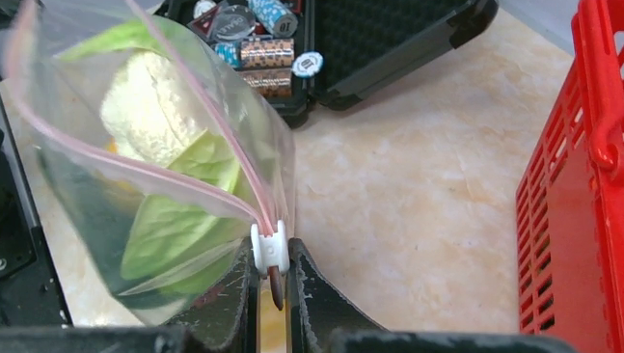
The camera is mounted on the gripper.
> When you look at this picture and think about how far things are from the camera, which would you say is nearer, pixel column 533, row 219 or pixel column 535, row 60?
pixel column 533, row 219
> how far away is pixel column 8, row 258 from the camera in this shot
Roughly is fine.
About 47 cm from the camera.
> If you stretched a string from pixel column 80, row 250 straight to pixel column 10, row 317, how long would it be? Roughly is fine.
Somewhere around 10 cm.
> dist pixel column 8, row 258 to pixel column 366, row 297? Roughly is fine.
Approximately 42 cm.
> How distant is pixel column 535, row 60 from pixel column 533, row 219? Roughly is fine.
It's about 29 cm.
